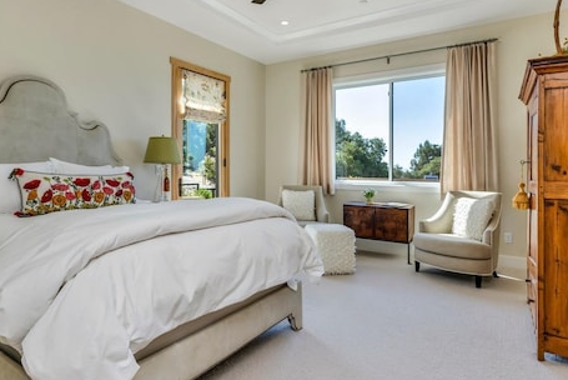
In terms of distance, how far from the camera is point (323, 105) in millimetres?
5360

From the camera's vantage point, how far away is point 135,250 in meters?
1.56

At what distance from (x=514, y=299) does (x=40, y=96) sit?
14.2ft

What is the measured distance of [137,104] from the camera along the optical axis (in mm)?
4003

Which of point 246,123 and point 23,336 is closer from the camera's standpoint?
point 23,336

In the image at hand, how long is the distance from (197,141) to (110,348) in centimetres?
384

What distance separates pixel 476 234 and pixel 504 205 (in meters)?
0.80

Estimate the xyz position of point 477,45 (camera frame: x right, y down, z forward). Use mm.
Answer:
(2184, -1641, 4391)

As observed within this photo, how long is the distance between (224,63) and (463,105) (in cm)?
307

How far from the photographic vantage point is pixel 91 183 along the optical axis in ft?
9.15

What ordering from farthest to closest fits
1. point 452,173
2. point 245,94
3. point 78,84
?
point 245,94
point 452,173
point 78,84

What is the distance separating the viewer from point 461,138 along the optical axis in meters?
4.48

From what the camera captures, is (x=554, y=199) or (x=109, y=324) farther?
(x=554, y=199)

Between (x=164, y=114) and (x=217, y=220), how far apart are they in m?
2.69

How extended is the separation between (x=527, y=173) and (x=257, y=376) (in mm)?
2499

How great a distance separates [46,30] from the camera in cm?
316

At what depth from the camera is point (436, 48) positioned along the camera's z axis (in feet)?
15.4

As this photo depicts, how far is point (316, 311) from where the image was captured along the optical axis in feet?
9.94

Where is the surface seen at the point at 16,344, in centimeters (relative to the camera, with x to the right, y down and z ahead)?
(-95, 55, 135)

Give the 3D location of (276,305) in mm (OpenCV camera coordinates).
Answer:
(-53, 722, 2446)

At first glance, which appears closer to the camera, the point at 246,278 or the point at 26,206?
the point at 246,278

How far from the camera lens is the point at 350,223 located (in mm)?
4839

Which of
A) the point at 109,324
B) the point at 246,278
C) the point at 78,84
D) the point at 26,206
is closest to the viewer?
the point at 109,324
